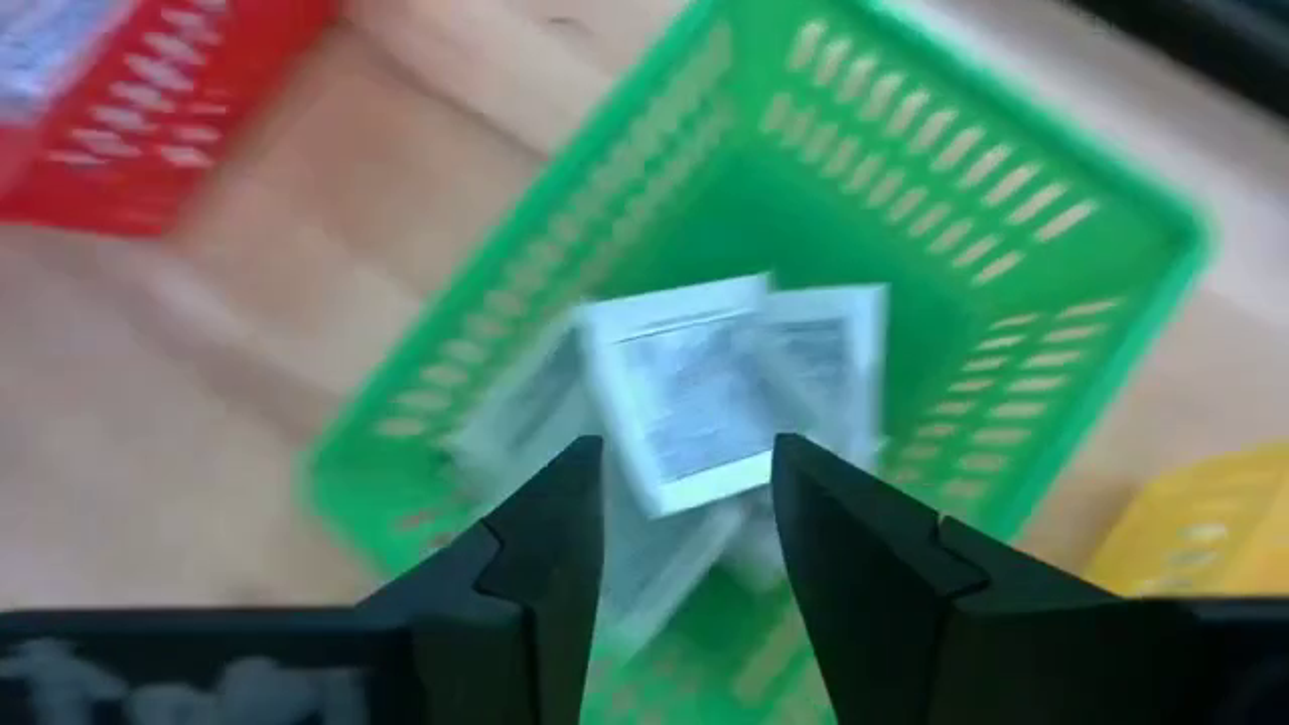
**Where is the small white packet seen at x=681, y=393 located with respect to the camera? Answer as x, y, z in m, with axes x right, y down, z forward.**
(0.010, 0.008, 0.152)

